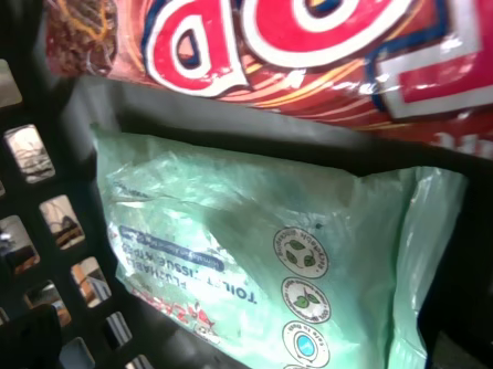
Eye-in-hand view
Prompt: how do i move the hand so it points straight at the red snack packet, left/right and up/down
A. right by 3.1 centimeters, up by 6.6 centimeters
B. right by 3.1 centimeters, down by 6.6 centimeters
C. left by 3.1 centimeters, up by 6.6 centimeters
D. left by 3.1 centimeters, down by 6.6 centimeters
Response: A

